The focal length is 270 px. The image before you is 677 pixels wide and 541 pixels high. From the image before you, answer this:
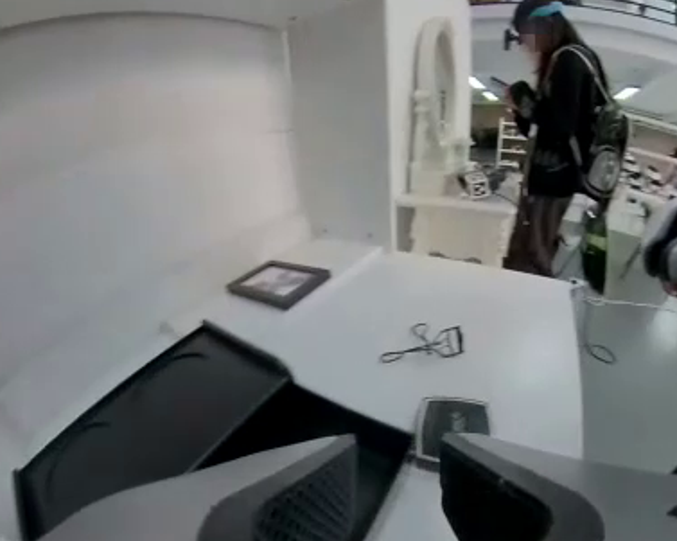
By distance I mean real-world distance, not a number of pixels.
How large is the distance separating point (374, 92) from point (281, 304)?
0.415 meters

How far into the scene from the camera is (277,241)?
2.052ft

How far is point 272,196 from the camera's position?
1.974 ft

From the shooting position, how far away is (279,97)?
559mm

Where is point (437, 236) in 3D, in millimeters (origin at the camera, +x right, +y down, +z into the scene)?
(406, -150, 1080)

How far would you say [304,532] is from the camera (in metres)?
0.067

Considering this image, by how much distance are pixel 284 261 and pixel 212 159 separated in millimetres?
239

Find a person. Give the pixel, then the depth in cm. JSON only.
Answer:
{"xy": [559, 133], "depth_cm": 73.7}

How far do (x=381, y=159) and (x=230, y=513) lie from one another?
0.552 meters

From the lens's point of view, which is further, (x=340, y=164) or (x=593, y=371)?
(x=593, y=371)

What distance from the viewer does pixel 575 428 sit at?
6.40 inches

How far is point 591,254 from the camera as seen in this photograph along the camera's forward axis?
840mm

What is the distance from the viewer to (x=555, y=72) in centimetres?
65.4

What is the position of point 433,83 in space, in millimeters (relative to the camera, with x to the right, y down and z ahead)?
(390, -866, 1073)

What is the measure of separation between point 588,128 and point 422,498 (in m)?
1.204

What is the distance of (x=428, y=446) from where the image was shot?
180 millimetres

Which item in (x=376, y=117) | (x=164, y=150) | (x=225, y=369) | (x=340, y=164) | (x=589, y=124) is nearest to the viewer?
(x=225, y=369)

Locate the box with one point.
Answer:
(133,421)

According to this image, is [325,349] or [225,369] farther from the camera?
[325,349]
